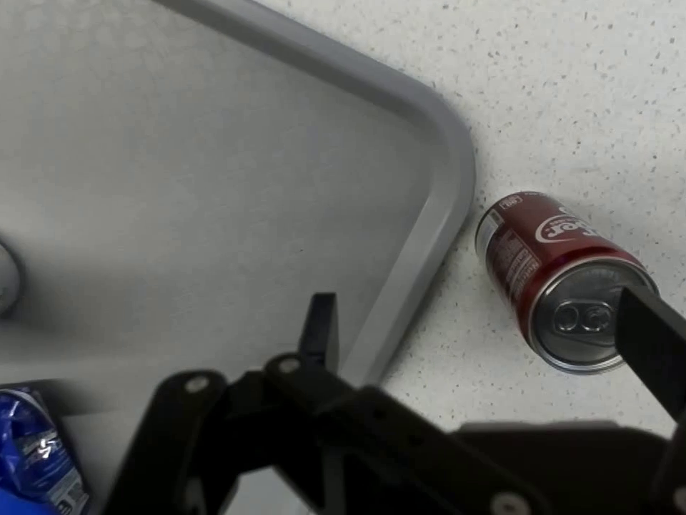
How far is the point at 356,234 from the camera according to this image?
30.2cm

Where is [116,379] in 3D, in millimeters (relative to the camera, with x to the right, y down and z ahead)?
(-141, 76, 339)

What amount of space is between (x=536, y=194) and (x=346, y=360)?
0.504 feet

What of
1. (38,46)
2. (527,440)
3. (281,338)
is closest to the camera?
(527,440)

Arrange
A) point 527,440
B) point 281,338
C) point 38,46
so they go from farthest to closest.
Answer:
1. point 281,338
2. point 38,46
3. point 527,440

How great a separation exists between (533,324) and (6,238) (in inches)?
11.25

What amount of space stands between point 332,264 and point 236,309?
0.07 m

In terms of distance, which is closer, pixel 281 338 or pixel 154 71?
pixel 154 71

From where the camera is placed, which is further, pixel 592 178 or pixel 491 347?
pixel 491 347

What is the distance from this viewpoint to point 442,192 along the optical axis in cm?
28.4

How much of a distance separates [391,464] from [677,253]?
30.1cm

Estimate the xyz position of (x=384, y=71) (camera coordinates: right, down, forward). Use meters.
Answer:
(0.021, -0.092, 0.257)

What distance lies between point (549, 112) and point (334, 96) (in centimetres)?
11.8

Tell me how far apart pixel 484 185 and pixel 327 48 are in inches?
4.47

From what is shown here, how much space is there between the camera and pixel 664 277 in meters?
0.31

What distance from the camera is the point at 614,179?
289 mm

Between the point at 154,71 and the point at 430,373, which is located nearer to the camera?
the point at 154,71

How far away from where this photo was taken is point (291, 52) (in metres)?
0.26

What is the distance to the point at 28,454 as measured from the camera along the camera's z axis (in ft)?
1.04

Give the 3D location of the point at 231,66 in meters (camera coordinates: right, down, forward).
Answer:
(-0.057, -0.098, 0.272)

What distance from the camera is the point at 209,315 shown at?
12.67 inches

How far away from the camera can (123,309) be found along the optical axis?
32.1 centimetres

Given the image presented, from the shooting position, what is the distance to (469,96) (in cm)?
27.6
